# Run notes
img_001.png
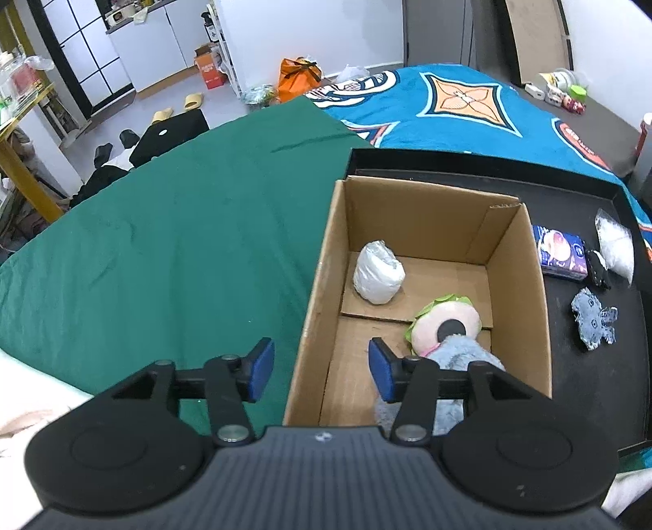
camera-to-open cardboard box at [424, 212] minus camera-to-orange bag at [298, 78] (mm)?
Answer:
-814
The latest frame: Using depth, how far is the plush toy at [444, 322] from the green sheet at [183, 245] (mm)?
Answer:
295
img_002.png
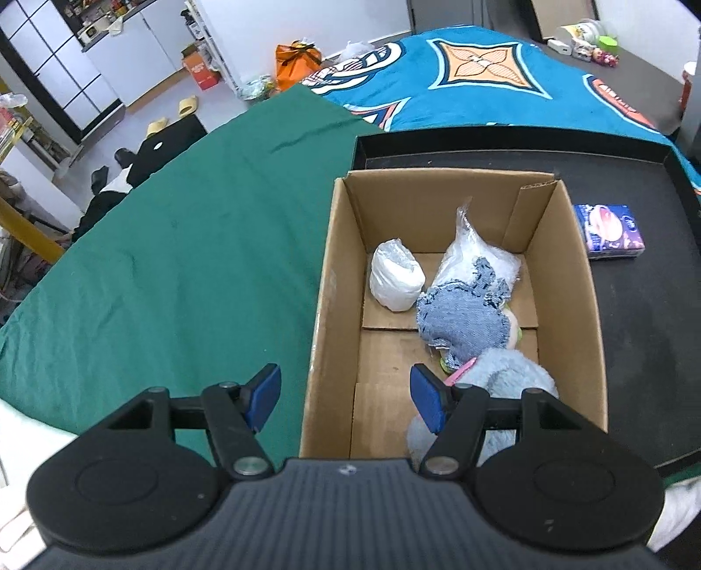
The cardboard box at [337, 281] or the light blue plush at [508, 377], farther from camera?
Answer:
cardboard box
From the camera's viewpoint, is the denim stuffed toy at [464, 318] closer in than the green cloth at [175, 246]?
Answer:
yes
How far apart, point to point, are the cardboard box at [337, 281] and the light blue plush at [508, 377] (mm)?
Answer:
101
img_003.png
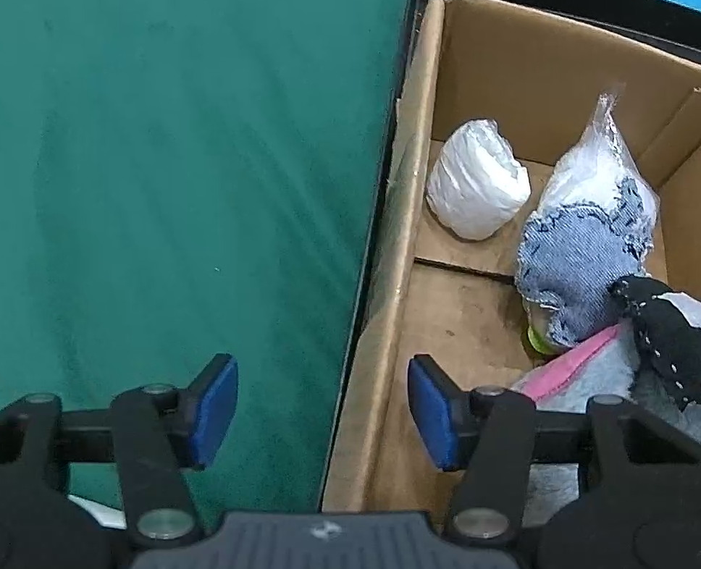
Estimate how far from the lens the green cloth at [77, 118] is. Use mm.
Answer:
271
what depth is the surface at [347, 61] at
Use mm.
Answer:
283
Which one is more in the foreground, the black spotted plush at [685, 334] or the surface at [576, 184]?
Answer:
black spotted plush at [685, 334]
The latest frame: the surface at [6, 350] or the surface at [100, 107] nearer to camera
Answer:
surface at [6, 350]
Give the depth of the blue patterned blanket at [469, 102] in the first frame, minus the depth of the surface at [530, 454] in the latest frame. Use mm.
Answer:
327
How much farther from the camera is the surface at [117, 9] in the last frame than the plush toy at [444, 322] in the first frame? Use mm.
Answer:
101
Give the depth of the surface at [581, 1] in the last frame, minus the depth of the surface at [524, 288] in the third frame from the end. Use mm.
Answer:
109
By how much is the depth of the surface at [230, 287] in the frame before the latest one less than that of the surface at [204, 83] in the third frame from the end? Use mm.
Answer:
1293
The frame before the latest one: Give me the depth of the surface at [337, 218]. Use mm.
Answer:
175
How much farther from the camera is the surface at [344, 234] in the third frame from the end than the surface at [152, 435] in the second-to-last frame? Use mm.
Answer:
176
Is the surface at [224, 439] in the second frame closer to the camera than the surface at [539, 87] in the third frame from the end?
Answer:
yes
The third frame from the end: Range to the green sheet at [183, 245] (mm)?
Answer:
338
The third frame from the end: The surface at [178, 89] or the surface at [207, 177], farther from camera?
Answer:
surface at [178, 89]
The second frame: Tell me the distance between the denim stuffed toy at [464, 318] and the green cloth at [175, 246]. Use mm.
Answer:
331
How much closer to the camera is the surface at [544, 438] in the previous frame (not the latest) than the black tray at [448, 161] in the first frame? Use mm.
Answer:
245
